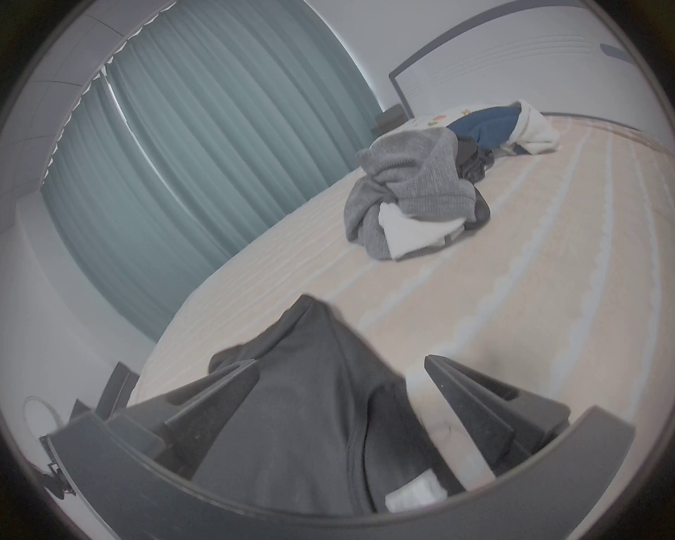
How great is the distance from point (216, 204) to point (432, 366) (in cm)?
154.0

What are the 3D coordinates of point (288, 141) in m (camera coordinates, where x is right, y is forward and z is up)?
(-0.341, 1.112, 0.915)

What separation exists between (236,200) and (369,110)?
1.29 m

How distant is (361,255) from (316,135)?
1309 mm

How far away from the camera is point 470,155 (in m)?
0.24

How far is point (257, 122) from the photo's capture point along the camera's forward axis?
1.00 m

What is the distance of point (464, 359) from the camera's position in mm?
109

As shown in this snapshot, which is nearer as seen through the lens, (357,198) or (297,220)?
(357,198)

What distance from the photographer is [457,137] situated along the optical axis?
9.22 inches

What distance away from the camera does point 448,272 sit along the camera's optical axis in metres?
0.17

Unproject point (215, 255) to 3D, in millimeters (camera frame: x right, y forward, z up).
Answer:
(-997, 1329, 118)

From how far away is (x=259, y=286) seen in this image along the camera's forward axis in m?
0.44

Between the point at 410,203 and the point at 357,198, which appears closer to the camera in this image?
the point at 410,203

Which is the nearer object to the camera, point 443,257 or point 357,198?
point 443,257

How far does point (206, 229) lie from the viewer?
1.22m

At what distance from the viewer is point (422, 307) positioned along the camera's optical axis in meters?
0.16

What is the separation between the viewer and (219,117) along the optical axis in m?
0.90

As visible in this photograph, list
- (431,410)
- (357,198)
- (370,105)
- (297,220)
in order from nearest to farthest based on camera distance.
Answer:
(431,410)
(357,198)
(297,220)
(370,105)

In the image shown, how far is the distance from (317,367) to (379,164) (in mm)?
267

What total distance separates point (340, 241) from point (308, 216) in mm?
424

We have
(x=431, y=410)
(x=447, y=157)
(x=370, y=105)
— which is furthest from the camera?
(x=370, y=105)

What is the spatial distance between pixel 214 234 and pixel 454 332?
158.2cm

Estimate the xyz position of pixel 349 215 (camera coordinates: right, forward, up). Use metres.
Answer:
(0.022, 0.313, 0.096)
